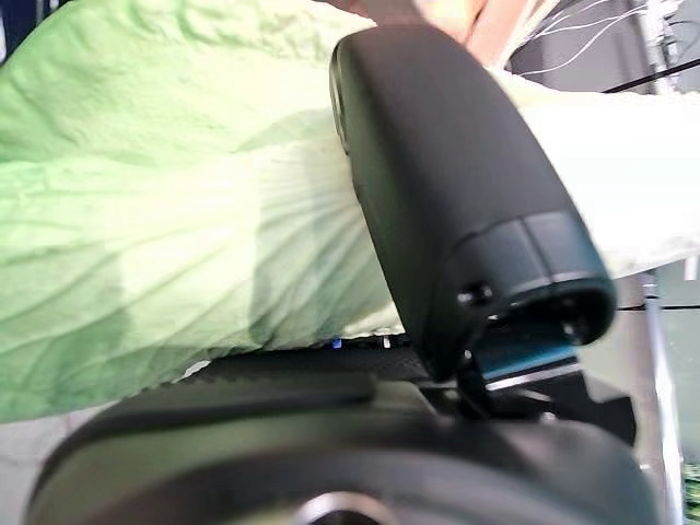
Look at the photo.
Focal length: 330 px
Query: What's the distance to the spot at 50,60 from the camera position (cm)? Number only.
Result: 11
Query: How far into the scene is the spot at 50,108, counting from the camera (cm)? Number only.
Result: 11
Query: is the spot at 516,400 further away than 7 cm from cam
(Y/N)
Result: N.
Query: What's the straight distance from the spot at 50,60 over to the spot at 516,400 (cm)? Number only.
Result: 16
